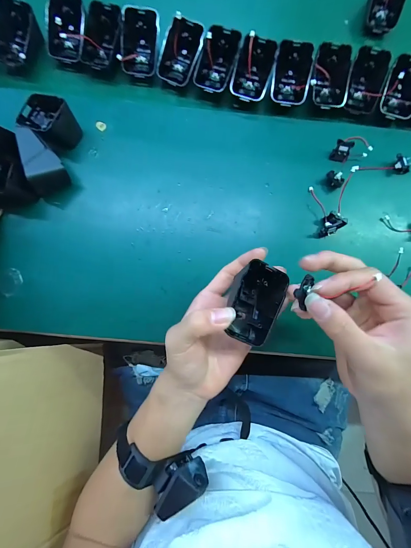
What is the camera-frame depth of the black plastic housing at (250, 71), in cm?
32.7
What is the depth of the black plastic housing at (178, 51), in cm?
32.3
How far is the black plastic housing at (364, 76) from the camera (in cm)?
33.1
